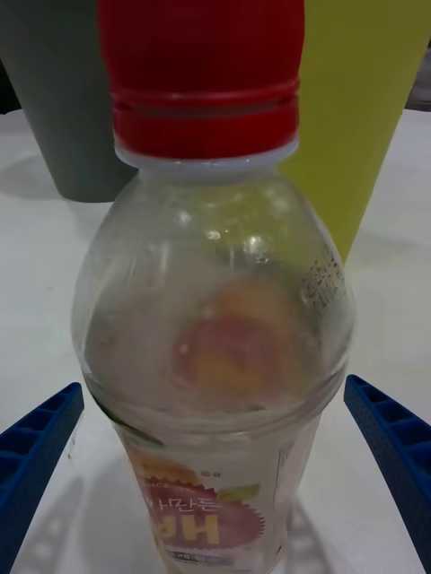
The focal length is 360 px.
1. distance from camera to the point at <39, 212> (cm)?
Approximately 46.6 centimetres.
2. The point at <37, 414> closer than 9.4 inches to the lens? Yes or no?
Yes.
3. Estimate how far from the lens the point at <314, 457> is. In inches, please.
Approximately 8.1 inches.
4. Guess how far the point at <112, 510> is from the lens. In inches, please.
Approximately 7.2 inches.
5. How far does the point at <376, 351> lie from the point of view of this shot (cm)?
Approximately 26.4 centimetres.
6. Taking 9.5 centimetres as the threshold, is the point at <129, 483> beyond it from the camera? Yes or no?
Yes.
